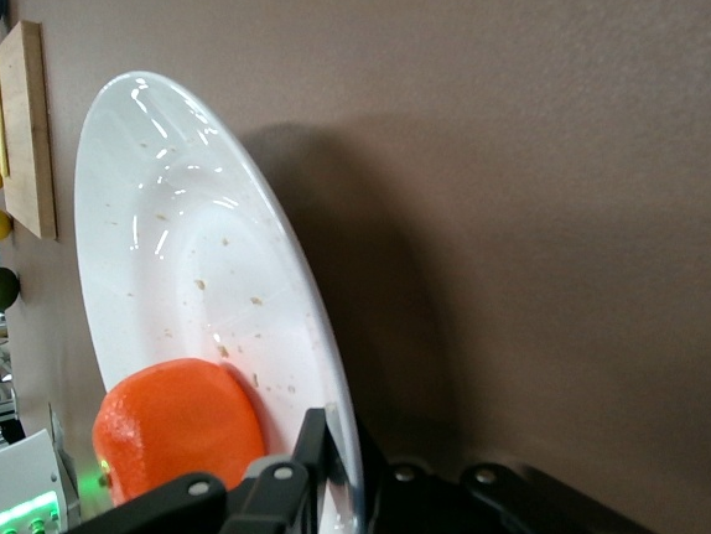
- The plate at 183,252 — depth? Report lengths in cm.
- 23.3 cm.
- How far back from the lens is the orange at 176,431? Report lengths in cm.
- 18.6 cm.
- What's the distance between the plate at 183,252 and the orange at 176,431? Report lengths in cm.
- 8.6 cm.
